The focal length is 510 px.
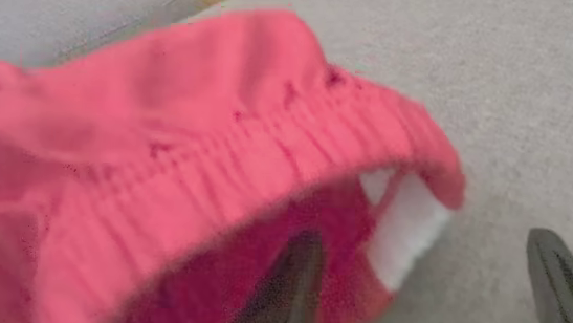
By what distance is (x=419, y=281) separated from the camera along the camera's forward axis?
0.118 metres

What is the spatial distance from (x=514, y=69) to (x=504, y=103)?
0.085 feet

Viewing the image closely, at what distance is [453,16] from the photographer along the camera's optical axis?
24.4cm

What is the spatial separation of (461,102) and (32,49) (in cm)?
41.2

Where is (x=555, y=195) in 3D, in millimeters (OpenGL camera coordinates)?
(74, -9, -130)

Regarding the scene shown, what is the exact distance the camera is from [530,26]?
8.60 inches

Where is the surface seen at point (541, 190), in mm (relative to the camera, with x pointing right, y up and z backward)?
(71, -8, -133)

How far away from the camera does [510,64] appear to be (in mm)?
193

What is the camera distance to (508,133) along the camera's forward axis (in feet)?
0.516

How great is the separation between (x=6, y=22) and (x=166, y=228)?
49.9 cm

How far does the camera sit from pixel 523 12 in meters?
0.233

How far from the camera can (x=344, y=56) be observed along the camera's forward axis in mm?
227

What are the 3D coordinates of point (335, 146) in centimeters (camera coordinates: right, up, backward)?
(0.8, 0.2, -8.5)

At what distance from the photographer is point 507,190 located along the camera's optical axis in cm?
13.6

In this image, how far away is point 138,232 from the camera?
8.4 cm

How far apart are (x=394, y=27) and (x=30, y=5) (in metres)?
0.416
